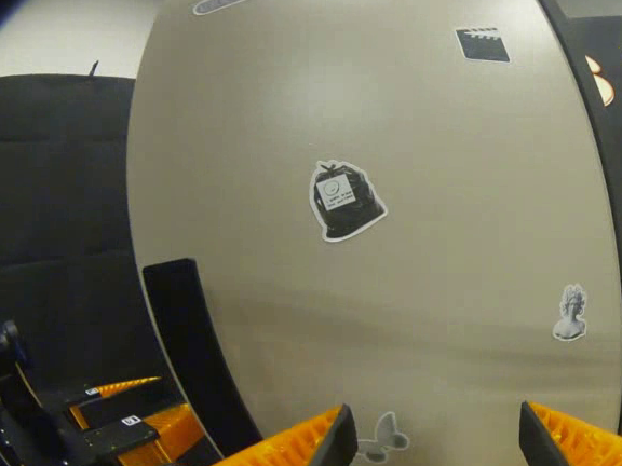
The surface at (621, 292) is at a depth of 19 centimeters.
The surface at (504, 208) lies at roughly 21 centimeters from the camera.
The depth of the surface at (538, 288) is 20 centimeters.
The surface at (423, 82) sits 22 centimeters from the camera.
